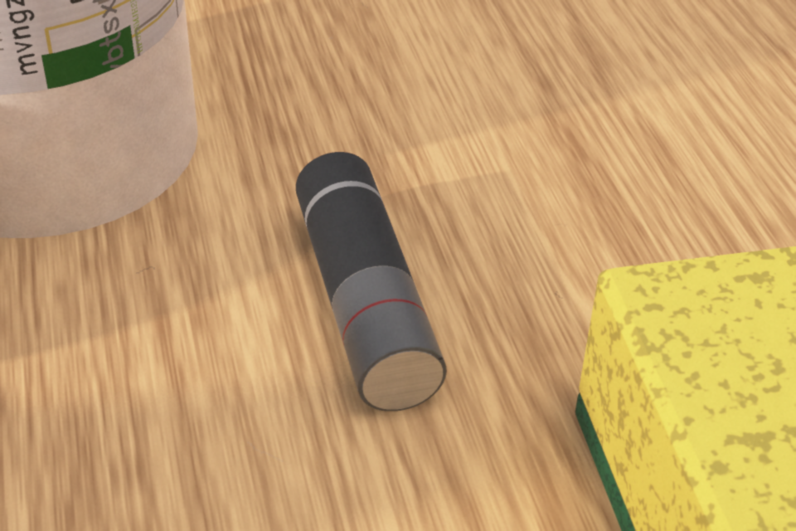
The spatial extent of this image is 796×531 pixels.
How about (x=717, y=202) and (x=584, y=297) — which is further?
(x=717, y=202)

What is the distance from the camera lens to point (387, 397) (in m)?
0.258

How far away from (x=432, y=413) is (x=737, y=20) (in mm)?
180

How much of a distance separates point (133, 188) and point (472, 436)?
104 millimetres

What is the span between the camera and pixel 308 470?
25.0 centimetres

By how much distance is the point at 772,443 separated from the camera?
20.6cm

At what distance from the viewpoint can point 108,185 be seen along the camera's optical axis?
297 mm

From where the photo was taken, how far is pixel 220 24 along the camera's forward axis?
14.56 inches

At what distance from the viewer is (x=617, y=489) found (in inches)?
9.50

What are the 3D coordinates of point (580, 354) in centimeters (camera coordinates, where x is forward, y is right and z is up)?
(27.5, 3.9, -1.9)

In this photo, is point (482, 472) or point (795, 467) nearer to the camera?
point (795, 467)

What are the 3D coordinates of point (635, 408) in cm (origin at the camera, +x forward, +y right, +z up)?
(22.4, 4.1, -2.5)

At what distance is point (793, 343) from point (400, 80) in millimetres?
158

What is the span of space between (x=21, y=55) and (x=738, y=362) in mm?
156

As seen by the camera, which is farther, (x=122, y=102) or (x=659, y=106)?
(x=659, y=106)

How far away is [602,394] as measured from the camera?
0.794ft

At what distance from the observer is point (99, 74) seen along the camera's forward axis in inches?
10.97

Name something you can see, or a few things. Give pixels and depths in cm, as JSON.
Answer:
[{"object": "battery", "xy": [369, 284], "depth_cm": 26.3}]
